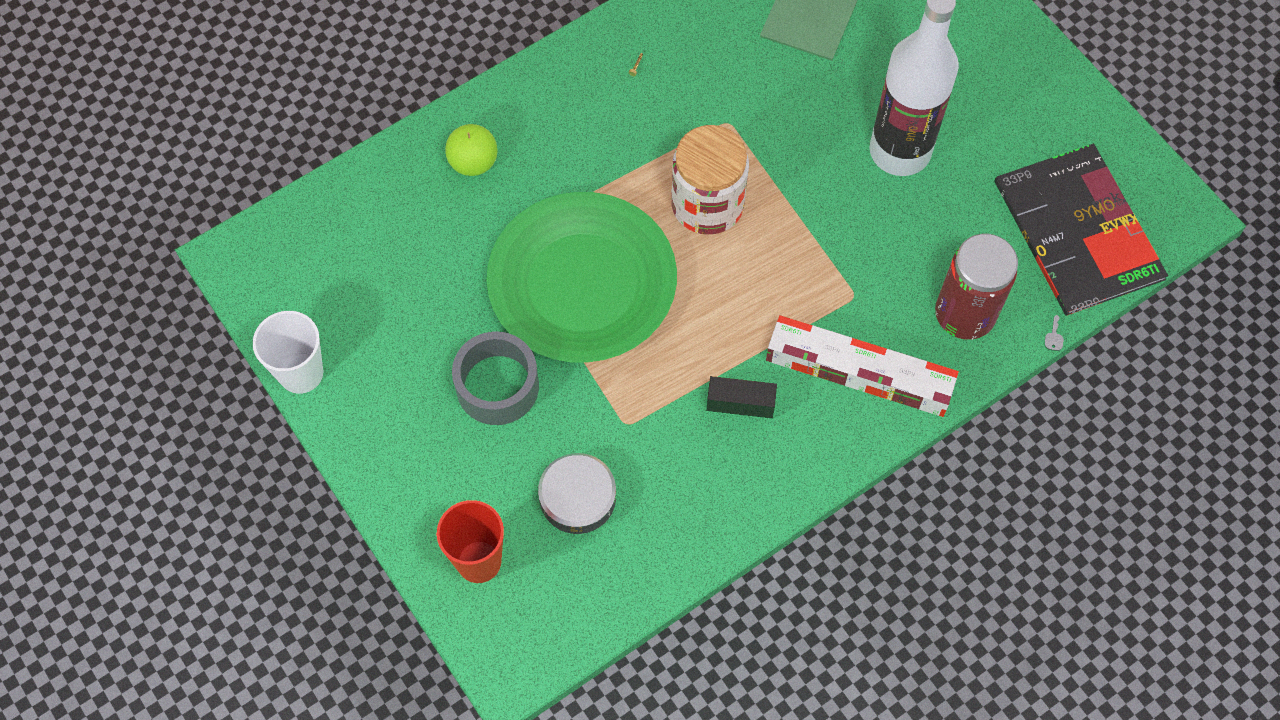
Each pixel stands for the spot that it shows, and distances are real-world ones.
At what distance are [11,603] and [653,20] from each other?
144.1 centimetres

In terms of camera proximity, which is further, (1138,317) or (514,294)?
(1138,317)

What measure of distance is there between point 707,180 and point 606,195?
154 mm

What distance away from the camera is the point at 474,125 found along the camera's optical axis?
6.589ft

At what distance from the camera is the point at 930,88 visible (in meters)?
1.86

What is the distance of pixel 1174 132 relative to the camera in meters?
3.07

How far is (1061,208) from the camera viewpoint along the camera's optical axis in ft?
6.59

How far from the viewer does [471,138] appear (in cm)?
199.3

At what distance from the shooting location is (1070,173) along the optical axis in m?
2.03

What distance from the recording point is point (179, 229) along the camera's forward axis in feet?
9.80

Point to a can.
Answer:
(577, 493)

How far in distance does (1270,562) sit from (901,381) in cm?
116.5

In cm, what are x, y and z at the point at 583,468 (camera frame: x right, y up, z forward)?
(-6.2, -11.9, 185.1)

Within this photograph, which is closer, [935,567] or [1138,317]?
[935,567]

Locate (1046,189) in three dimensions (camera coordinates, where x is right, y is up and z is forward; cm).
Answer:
(48.7, 20.4, 201.9)

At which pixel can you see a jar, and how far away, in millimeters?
(976, 286), 1831 millimeters

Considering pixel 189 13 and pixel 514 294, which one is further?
pixel 189 13

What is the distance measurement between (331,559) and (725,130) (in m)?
1.17

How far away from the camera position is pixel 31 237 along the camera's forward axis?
9.778ft
